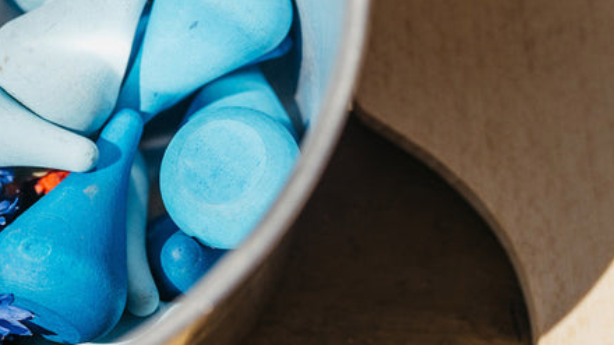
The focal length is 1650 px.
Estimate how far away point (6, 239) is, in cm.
25.3
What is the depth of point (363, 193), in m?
0.31
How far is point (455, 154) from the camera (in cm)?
29.6
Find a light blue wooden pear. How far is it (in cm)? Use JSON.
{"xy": [71, 243], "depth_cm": 25.1}
